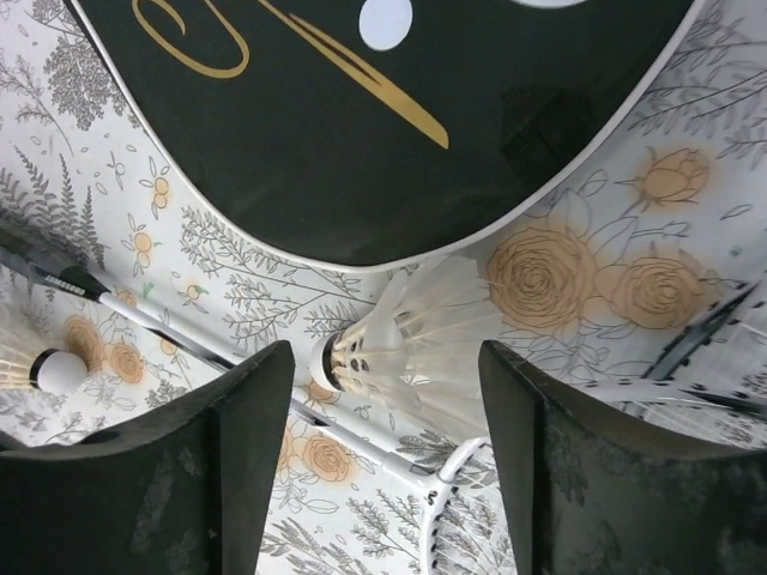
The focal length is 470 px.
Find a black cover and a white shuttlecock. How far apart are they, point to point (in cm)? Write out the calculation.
Black cover: at (333, 176), depth ≈ 18.7 cm
White shuttlecock: at (32, 364), depth ≈ 28.8 cm
Offset in the image plane ≈ 21.8 cm
Depth offset = 28.8 - 18.7 = 10.1 cm
Total distance = √(offset in the image plane² + depth offset²) = √(21.8² + 10.1²) = 24.0 cm
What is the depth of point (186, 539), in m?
0.07
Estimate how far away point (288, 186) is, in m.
0.20
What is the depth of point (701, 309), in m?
0.16
